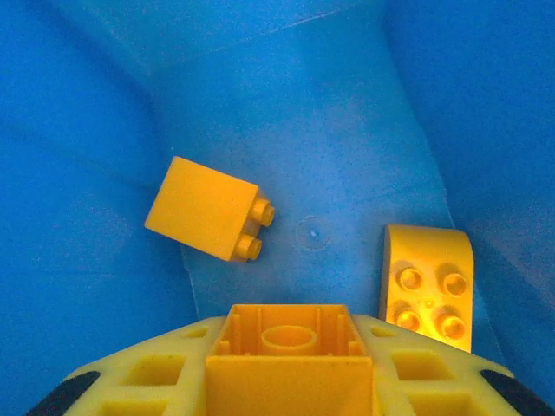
Estimate the camera's range to the orange-yellow brick at [290, 359].
A. 12.8 centimetres
B. 9.0 centimetres
C. 6.3 centimetres
C
